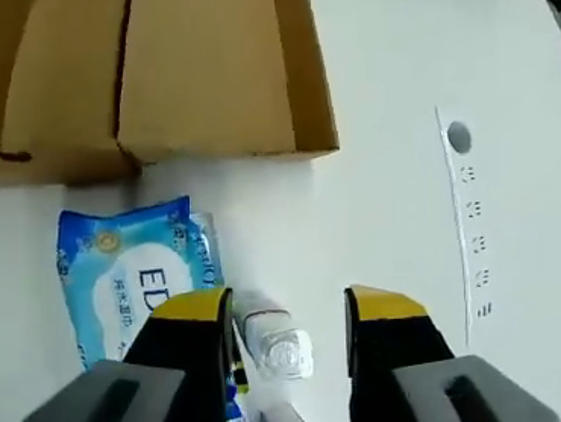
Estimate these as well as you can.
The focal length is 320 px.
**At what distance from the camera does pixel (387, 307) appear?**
9.8 cm

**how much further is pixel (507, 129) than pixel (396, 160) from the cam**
5.3 cm

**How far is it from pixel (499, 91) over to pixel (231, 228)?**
41.5 cm

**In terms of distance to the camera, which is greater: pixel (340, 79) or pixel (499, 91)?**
pixel (499, 91)

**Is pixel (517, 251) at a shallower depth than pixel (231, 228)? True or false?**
false

